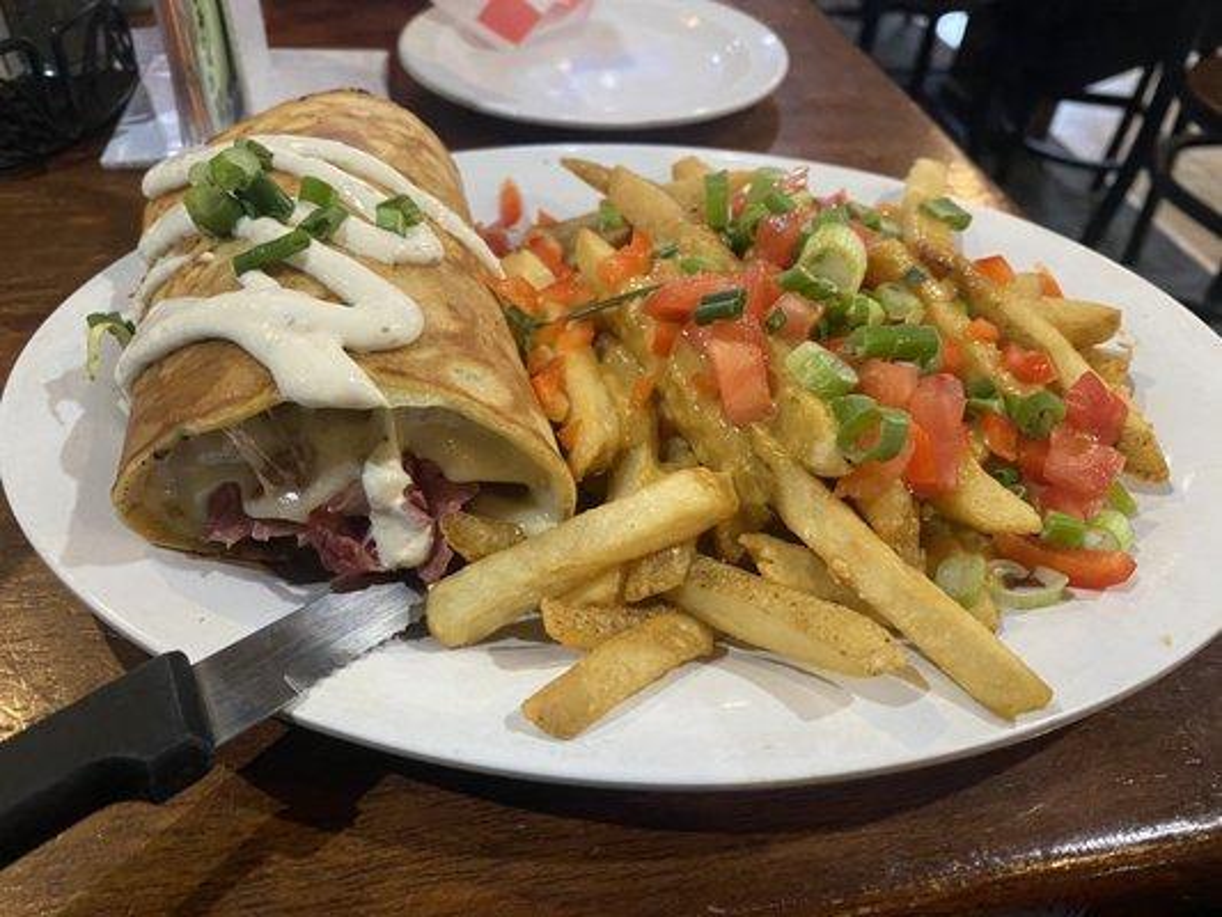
The distance from the camera to the pile of french fries at column 750, row 489 comes out to 15.3 inches.
The camera sees the french fry at column 902, row 590 at a depth of 14.2 inches.
From the viewpoint of this photo, the boxty wrap at column 329, row 450 is 14.9 inches away.
In camera coordinates, the corned beef filling at column 347, row 523 has a depth of 15.0 inches.
The picture puts the chopped green onion at column 899, row 345 at a depth of 15.8 inches.
